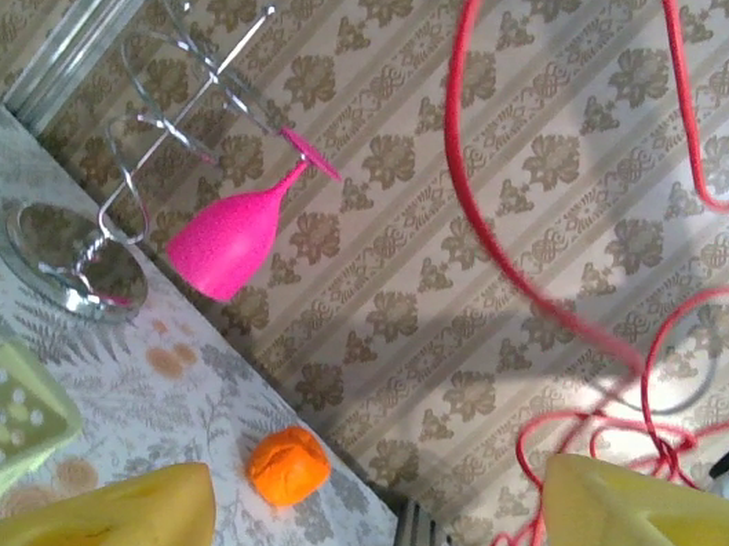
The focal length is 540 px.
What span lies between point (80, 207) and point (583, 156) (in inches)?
23.35

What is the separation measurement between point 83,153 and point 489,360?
60.9cm

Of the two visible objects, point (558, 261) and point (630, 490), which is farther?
point (558, 261)

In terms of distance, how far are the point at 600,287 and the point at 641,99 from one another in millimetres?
222

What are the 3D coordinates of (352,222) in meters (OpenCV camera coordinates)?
(-0.016, -0.063, 0.681)

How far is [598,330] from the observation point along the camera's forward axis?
0.649 meters

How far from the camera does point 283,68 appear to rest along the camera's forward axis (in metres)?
0.678

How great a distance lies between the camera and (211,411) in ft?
1.694

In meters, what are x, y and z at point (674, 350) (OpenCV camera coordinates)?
(0.375, 0.094, 0.639)

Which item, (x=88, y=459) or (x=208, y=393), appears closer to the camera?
(x=88, y=459)

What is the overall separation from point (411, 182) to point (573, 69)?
22.9 cm

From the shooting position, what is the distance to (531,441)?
0.673 metres

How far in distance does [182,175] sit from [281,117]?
0.154 m

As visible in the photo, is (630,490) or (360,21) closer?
(630,490)

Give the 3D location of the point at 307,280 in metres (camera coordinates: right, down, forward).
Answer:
(-0.073, 0.010, 0.697)

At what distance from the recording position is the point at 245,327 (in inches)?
28.20

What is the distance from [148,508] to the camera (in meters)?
0.073

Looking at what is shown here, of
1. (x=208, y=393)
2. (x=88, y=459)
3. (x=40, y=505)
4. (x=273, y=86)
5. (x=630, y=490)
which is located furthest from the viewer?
(x=273, y=86)

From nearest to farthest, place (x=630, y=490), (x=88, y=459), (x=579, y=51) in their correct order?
(x=630, y=490)
(x=88, y=459)
(x=579, y=51)

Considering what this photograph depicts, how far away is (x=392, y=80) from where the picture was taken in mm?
660

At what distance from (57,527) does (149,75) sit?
0.739 m

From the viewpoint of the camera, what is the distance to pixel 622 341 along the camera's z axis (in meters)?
0.646

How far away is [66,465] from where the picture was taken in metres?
0.348
